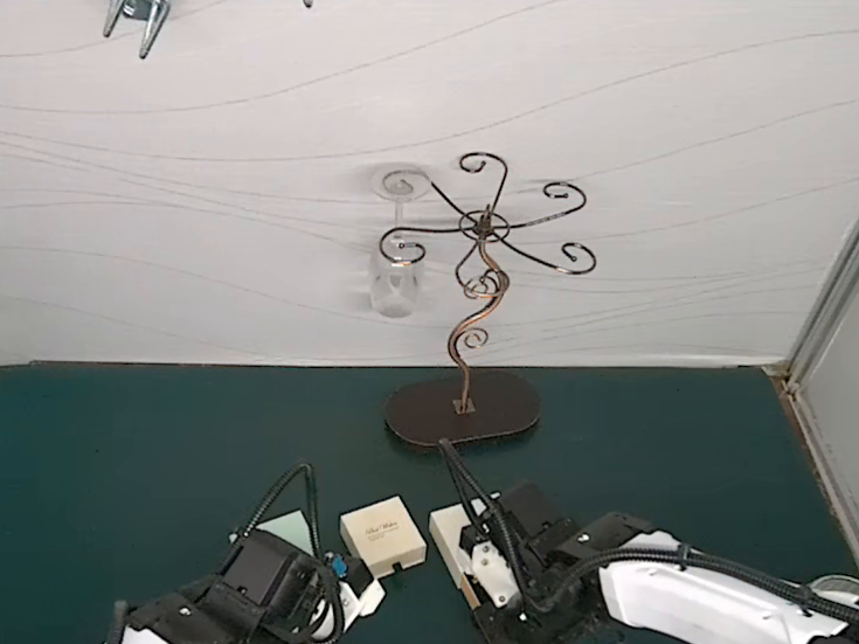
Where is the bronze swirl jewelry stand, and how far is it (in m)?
(487, 258), 0.988 m
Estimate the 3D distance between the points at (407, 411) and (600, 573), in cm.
56.3
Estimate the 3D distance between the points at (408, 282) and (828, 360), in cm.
63.8
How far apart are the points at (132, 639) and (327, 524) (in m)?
0.472
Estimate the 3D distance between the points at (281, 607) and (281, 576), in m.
0.028
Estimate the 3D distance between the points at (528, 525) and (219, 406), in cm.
57.9
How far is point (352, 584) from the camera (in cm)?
76.4
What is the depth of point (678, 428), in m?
1.187
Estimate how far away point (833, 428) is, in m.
1.239
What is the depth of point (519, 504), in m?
0.752
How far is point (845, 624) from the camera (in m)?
0.506
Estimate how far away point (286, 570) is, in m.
0.674
